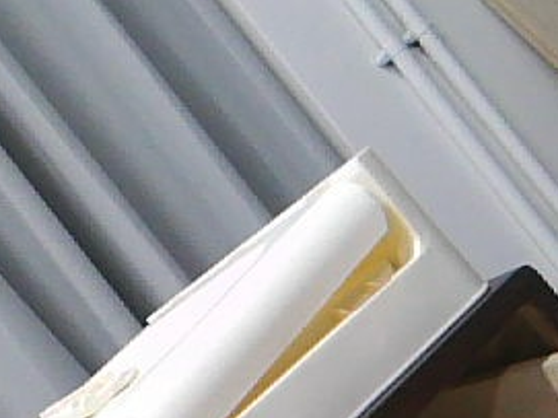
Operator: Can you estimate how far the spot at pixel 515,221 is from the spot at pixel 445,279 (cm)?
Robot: 83.1 cm
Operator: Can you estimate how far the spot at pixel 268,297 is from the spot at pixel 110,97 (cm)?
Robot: 70.4 cm
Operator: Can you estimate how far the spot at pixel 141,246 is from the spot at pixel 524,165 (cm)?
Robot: 48.8 cm
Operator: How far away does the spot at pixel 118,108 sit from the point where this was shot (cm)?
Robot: 102.4 cm
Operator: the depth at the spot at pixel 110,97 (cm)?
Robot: 102.4 cm
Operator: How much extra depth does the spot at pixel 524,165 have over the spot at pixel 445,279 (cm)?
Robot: 82.0 cm
